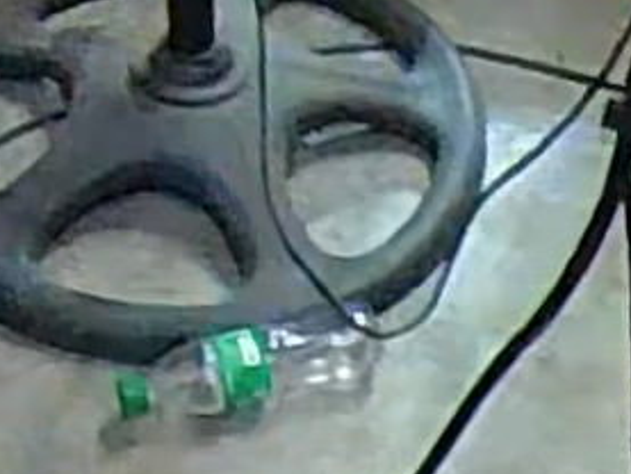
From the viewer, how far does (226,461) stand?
1.095m

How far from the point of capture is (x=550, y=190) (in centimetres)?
116.9

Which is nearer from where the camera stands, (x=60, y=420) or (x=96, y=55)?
(x=60, y=420)

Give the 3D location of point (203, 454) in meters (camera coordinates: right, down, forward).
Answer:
(-0.078, 0.152, 1.098)

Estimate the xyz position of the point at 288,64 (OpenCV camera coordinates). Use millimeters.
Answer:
(-22, -141, 1278)

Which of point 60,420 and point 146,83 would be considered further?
point 146,83

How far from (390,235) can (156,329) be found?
0.203m

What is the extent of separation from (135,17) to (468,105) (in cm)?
28.3

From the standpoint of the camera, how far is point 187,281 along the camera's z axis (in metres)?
1.172

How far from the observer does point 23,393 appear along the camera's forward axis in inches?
44.10

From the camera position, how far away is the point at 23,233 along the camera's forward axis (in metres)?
1.206

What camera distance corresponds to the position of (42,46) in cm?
127.4

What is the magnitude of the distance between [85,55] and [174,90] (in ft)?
0.277

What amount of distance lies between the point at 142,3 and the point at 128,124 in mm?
117

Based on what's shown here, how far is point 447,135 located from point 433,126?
0.050 feet

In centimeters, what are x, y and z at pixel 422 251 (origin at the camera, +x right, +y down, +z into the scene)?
(8.2, 1.1, 118.8)

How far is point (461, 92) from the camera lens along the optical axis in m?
1.303

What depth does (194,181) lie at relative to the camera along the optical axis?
1.216 metres

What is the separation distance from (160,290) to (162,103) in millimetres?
160

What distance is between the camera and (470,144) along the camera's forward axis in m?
1.260
